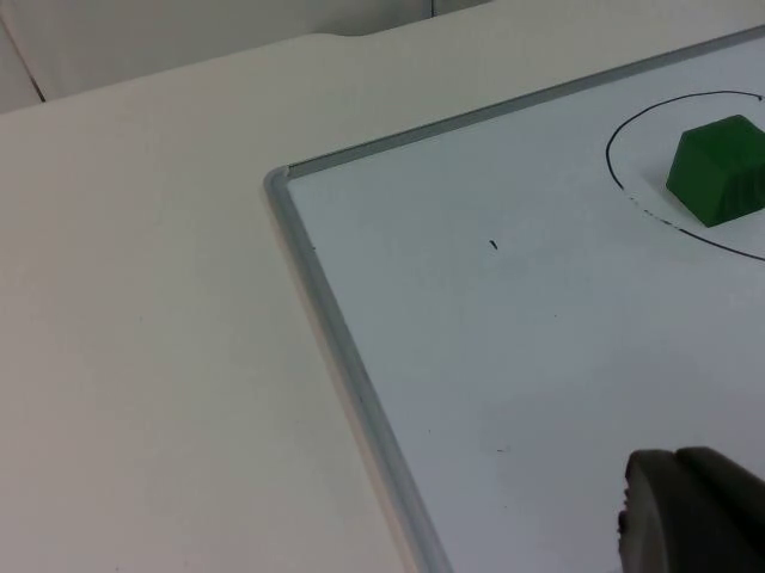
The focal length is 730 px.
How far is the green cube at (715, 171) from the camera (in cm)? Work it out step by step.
Physical size ≈ 7.0 cm
Endpoints: (715, 122), (715, 225)
Apparent size = 225 - 122 = 103 px
Distance from the camera = focal length × physical size / apparent size = 730 × 7.0 / 103 = 49.6 cm
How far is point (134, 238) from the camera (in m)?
0.562
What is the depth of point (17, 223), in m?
0.583
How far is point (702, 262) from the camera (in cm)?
49.8
